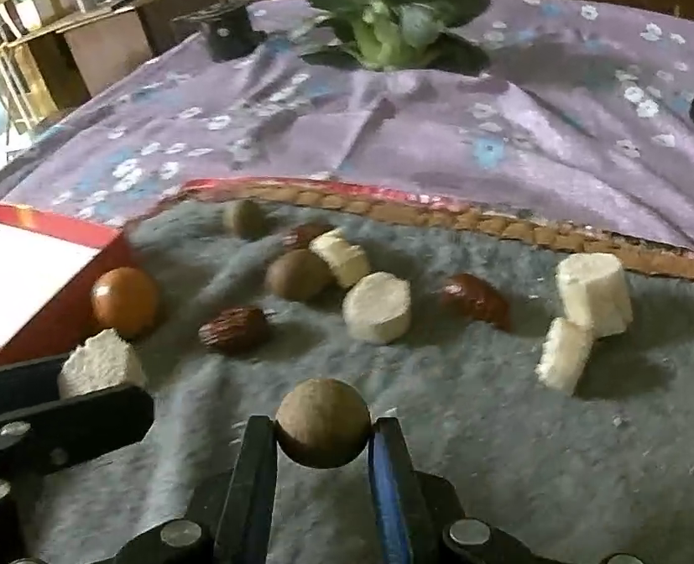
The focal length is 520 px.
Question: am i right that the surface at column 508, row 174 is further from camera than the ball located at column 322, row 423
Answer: Yep

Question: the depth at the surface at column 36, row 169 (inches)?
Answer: 17.6 inches

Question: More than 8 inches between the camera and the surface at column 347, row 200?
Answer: Yep

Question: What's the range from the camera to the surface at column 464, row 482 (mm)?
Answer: 163 millimetres

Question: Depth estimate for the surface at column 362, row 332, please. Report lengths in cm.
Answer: 20.9 centimetres

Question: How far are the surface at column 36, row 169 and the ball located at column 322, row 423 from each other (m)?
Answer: 0.475 metres

